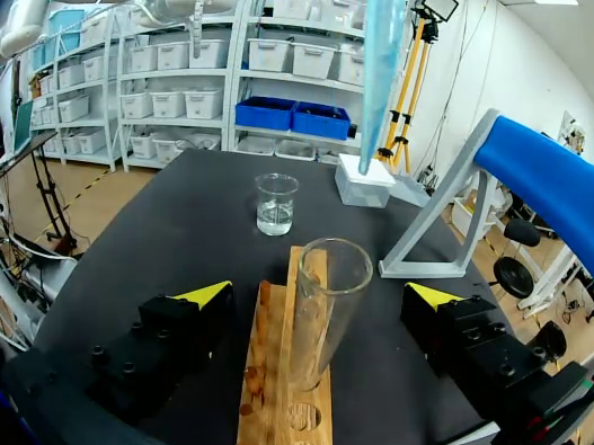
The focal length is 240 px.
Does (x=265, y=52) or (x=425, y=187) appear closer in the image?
(x=265, y=52)

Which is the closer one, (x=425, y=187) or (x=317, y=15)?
(x=317, y=15)

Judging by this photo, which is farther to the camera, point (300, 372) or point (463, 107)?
point (463, 107)

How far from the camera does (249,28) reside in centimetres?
133.1

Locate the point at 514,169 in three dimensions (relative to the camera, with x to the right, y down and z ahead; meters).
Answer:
(0.208, -0.046, 0.153)

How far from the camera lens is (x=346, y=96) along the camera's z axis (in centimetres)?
194.4

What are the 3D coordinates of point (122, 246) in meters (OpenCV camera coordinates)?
(-0.281, 0.044, 0.305)

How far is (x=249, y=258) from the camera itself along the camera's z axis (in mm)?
338

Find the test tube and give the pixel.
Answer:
[326, 312]

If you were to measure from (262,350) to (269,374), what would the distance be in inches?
1.00

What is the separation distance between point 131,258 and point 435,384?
0.436 metres

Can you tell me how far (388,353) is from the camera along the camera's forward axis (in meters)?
0.234

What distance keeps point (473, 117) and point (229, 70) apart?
2522 millimetres

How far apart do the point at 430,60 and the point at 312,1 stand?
130.3cm

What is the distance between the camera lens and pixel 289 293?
19.8 centimetres

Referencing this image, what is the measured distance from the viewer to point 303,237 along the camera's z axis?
392 millimetres

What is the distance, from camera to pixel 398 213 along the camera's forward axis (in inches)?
19.01

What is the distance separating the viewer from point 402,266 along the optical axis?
1.103ft
